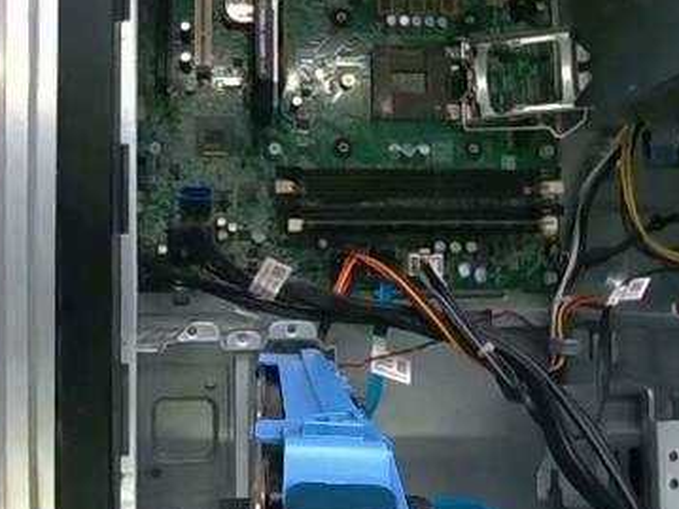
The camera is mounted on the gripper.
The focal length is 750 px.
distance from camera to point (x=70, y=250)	24.6 cm
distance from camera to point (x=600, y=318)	38.8 cm
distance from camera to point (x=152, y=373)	41.6 cm
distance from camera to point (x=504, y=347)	38.0 cm
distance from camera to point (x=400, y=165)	43.0 cm
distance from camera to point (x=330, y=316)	36.3 cm
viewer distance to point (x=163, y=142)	40.9 cm
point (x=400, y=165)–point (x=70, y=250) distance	22.7 cm
